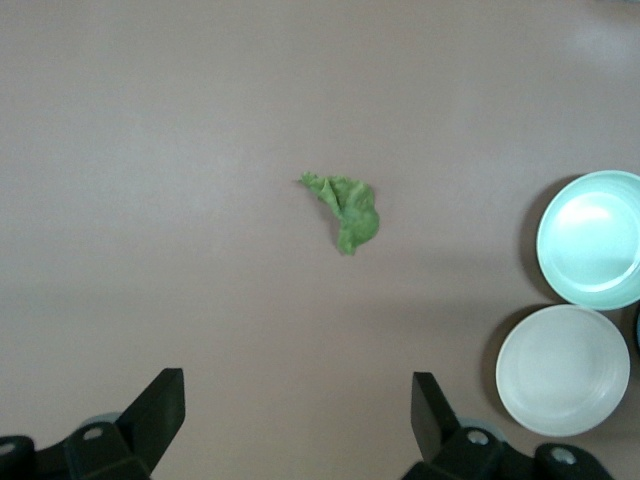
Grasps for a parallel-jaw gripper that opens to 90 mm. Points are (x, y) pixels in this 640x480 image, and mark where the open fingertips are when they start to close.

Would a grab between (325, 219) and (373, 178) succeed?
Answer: Yes

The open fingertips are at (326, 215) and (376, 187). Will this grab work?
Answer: Yes

